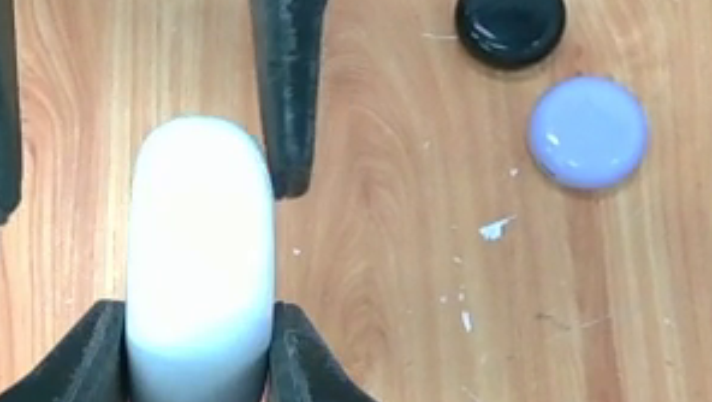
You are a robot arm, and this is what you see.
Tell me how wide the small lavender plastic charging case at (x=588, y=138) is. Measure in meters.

approx. 0.049 m

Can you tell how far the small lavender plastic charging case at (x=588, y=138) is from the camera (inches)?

approx. 15.7 in

